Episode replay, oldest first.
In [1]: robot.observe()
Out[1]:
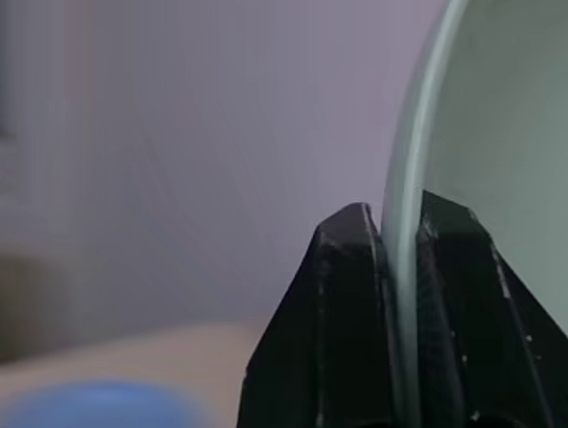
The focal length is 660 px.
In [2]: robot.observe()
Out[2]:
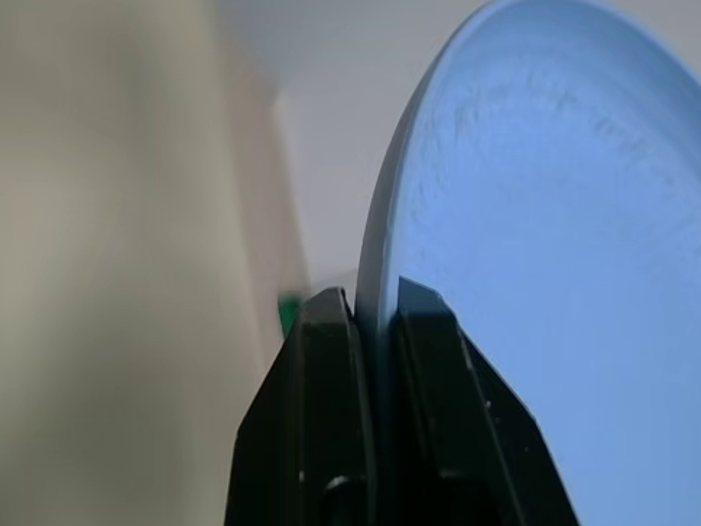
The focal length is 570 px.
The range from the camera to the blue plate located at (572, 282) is 15.8 cm.
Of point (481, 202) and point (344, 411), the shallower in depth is point (344, 411).
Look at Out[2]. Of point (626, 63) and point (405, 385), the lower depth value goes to point (405, 385).
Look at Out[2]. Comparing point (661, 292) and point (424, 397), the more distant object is point (661, 292).
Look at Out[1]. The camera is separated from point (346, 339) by 6.4 cm.
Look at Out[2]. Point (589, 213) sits 16.9 cm from the camera.
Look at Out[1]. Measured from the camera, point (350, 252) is 7.2 cm away.
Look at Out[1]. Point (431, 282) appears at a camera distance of 7.0 cm.
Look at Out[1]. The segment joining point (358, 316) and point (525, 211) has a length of 6.6 cm.
